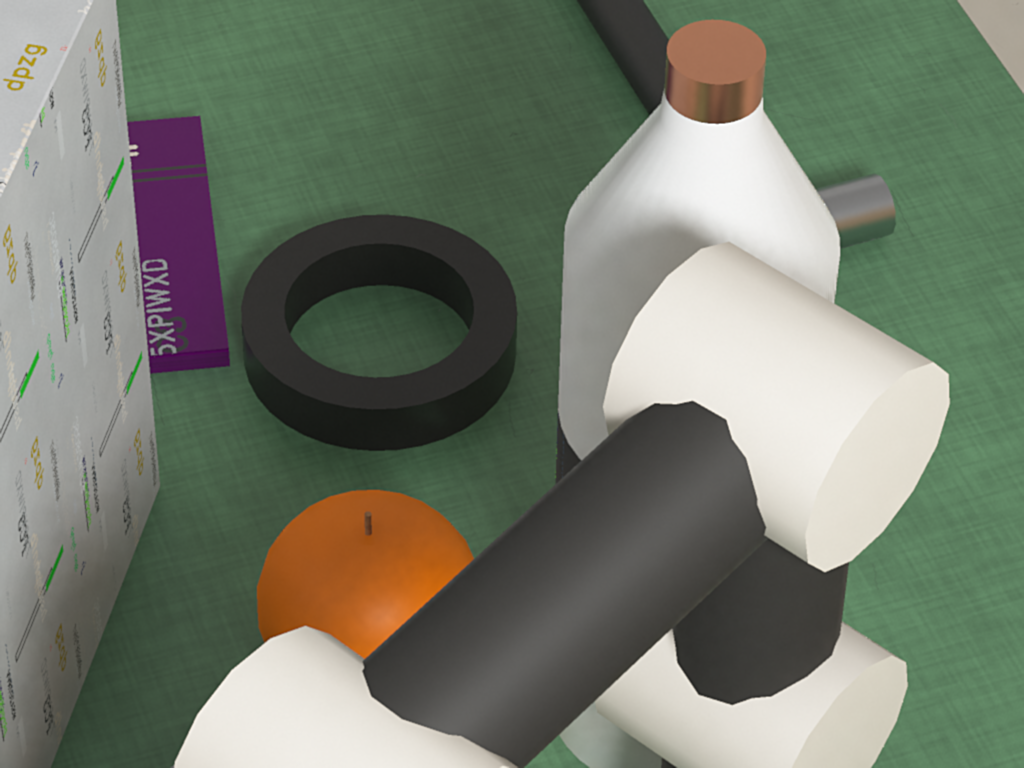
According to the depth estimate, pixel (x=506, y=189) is 1.42m from the camera.
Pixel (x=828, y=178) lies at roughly 1.43m from the camera.
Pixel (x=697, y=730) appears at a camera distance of 1.03m.
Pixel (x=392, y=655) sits 0.92m from the camera.
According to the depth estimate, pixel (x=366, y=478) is 1.30m from the camera.
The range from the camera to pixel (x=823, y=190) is 1.39m.
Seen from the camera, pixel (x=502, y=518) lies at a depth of 1.29m.
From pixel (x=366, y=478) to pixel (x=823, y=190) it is 0.23m.
